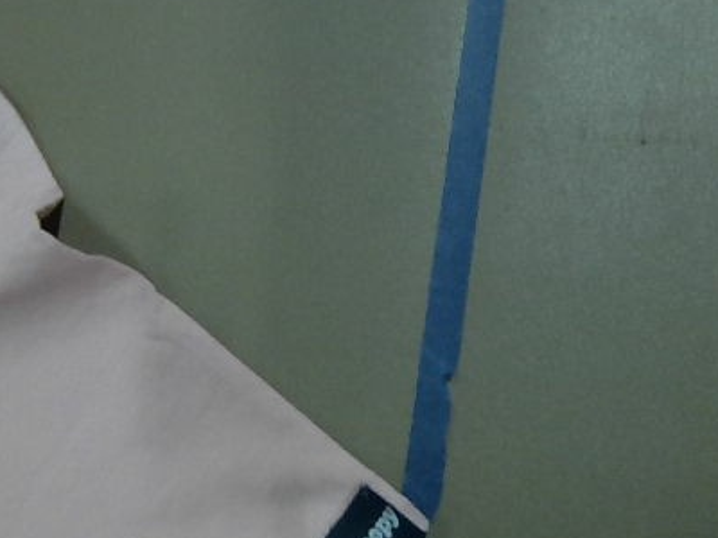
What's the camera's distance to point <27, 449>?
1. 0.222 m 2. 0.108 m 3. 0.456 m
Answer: 1
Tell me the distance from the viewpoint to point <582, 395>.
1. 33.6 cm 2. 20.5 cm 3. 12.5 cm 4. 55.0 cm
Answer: 2
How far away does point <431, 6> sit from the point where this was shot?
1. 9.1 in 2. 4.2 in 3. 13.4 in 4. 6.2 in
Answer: 1
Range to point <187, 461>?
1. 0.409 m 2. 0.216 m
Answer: 2
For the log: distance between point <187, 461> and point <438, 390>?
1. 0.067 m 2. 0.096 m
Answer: 1
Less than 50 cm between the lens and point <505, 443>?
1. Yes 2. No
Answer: 1
